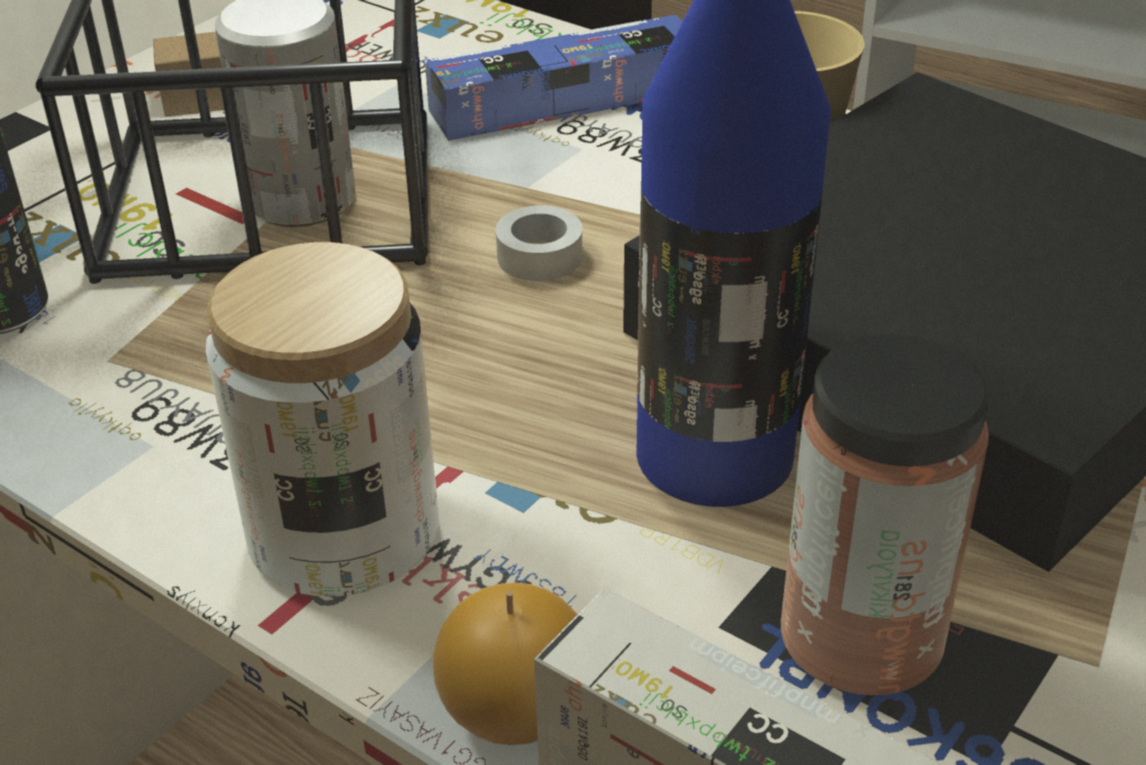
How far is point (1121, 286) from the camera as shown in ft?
2.373

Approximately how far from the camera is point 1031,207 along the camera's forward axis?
780 millimetres

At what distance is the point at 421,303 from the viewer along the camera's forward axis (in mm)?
819

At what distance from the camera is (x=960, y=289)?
723 millimetres

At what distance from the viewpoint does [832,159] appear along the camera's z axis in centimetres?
82.1

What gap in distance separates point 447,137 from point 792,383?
1.247 feet

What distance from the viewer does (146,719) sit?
135.1 cm

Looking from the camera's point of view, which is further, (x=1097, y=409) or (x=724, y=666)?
(x=1097, y=409)

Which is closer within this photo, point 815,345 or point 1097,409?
point 1097,409

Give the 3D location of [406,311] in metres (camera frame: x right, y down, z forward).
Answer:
(-0.066, -0.028, 0.592)

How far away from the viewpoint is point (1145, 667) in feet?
2.007

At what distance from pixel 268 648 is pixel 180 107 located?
48.4 centimetres

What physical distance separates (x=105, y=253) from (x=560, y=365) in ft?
0.906

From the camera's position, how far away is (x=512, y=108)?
962mm

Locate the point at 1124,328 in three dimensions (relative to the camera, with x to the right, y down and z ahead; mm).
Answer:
(258, -25, 697)

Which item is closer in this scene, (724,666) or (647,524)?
(724,666)

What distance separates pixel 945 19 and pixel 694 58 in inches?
49.93
